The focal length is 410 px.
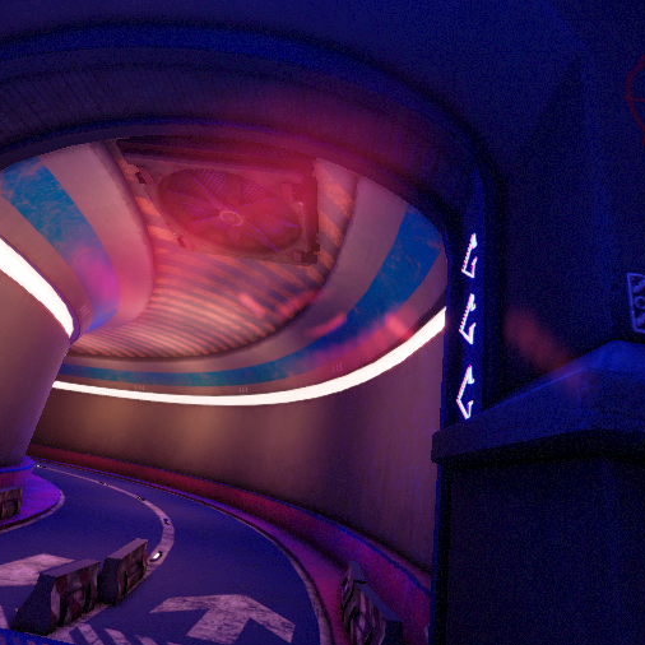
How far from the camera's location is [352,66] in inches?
336

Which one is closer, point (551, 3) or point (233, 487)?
point (551, 3)

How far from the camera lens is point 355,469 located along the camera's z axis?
18.4 meters

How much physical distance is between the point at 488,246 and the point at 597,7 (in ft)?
10.9

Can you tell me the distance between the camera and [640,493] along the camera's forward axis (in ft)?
9.24

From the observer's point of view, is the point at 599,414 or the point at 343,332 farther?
the point at 343,332

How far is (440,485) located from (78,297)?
17791 millimetres

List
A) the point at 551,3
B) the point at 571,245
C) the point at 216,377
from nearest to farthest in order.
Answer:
1. the point at 571,245
2. the point at 551,3
3. the point at 216,377

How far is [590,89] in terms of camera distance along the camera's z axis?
15.5 feet

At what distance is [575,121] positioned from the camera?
16.2 ft

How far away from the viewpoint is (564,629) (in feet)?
10.3

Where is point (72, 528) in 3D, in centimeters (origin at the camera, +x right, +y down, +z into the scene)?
(-905, 741, 1467)

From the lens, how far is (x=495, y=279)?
6.72m

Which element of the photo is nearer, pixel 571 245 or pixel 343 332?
pixel 571 245

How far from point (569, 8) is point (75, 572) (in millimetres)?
11875

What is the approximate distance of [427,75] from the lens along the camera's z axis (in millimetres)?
7912

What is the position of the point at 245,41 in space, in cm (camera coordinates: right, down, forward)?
(-172, -622, 890)

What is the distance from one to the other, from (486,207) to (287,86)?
560 centimetres

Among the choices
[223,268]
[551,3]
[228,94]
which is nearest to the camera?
[551,3]

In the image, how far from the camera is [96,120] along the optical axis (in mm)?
10959

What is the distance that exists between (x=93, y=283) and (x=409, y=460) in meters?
15.9

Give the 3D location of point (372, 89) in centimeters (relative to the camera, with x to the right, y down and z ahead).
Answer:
(102, -477, 829)

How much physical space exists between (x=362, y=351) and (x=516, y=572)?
1570 centimetres
